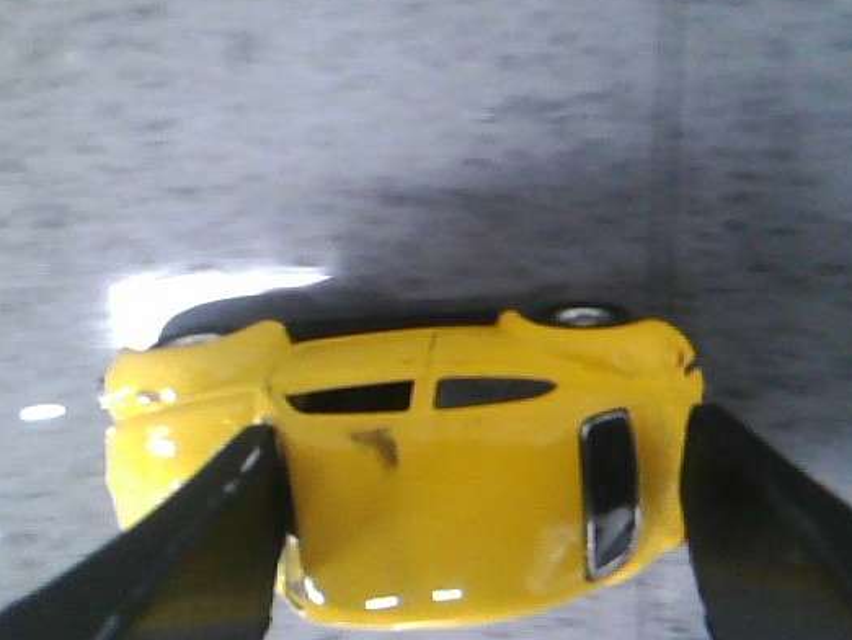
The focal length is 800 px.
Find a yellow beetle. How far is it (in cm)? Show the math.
Pixel: (483, 471)
Opposite edges: (399, 328), (413, 625)
Size in pixels = sqrt((413 - 399)^2 + (625 - 328)^2) = 297 px
True size: about 4.1 cm
Distance = focal length * true size / size in pixels = 800 * 4.1 / 297 = 11.0 cm
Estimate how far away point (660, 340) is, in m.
0.120
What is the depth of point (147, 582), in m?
0.075
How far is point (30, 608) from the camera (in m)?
0.071
